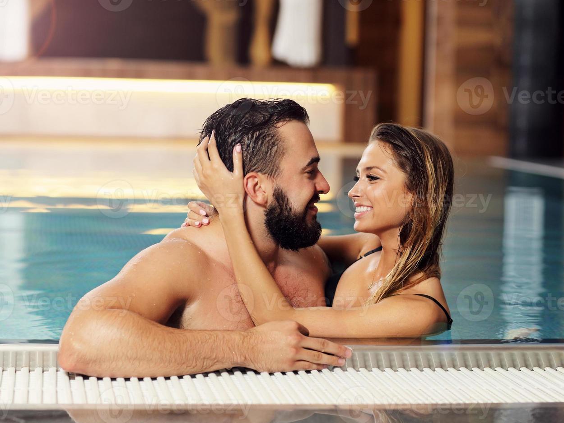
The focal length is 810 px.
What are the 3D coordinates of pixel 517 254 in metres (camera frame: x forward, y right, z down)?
(4.66, 1.34, 0.24)

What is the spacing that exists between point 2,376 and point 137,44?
1352 centimetres

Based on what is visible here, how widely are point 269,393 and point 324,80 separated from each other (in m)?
12.0

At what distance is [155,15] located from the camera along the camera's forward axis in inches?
585

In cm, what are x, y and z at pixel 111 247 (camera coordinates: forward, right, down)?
(459, -97, 20)

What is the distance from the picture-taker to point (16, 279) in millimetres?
3785

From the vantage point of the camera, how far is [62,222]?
534 cm

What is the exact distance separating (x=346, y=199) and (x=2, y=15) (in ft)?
30.3

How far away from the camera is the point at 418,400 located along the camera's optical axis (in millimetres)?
1859

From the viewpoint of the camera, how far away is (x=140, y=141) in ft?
43.3

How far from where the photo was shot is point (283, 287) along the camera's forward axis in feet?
8.13

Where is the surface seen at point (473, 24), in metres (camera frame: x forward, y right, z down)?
(12.17, 2.85, -2.79)

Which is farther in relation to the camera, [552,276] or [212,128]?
[552,276]

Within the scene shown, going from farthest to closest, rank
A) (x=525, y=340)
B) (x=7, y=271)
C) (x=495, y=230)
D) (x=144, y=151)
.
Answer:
(x=144, y=151)
(x=495, y=230)
(x=7, y=271)
(x=525, y=340)

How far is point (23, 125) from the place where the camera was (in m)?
13.0

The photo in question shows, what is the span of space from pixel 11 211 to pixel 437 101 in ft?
27.3

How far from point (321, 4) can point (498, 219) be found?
8.74 m

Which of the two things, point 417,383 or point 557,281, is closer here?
point 417,383

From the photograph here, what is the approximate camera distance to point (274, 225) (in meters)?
2.27

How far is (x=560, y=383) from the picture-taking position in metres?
2.01

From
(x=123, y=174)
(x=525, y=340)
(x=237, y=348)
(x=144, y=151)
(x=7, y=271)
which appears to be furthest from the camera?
(x=144, y=151)

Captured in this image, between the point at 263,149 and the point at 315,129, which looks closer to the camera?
the point at 263,149

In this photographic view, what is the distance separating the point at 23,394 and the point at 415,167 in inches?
48.7
